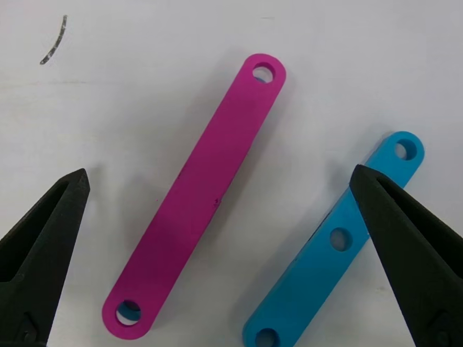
Which direction, left or right as seen in the image, should the pink strip near (192,200) be nudged to get it farther from the blue strip near (276,325)? left
In pixel coordinates where y counts downward from the top row, which of the pink strip near (192,200) or the blue strip near (276,325) has the larger y value? the blue strip
